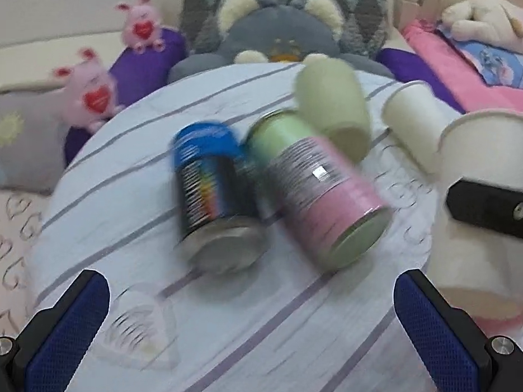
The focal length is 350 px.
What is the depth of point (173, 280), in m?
0.24
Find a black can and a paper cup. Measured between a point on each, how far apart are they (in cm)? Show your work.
Black can: at (221, 225), depth: about 21.9 cm
Paper cup: at (329, 97), depth: about 33.3 cm
Gap across the image: about 14.7 cm
Depth gap = 33.3 - 21.9 = 11.4 cm
Straight-line distance = sqrt(gap across the image^2 + depth gap^2) = sqrt(14.7^2 + 11.4^2) = 18.6 cm
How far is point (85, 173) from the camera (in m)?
0.32
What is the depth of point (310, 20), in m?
0.90
